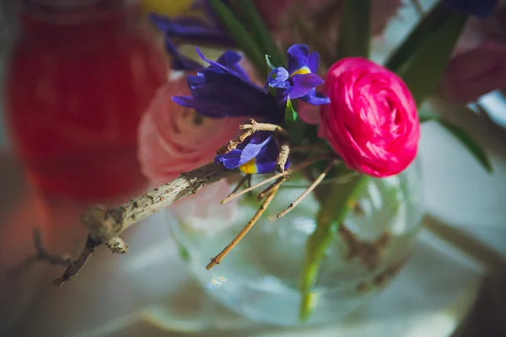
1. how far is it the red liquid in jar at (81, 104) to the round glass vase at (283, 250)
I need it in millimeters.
It's about 183 mm.
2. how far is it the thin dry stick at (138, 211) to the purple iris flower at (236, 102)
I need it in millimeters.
It's about 84 mm.
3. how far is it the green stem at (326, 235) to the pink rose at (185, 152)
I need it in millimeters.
It's about 98 mm.
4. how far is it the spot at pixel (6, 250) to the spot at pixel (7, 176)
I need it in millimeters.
It's about 109 mm.
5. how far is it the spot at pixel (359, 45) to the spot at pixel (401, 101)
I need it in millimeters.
It's about 66 mm.
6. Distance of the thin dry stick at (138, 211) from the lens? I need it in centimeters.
I'd estimate 30.6 cm.
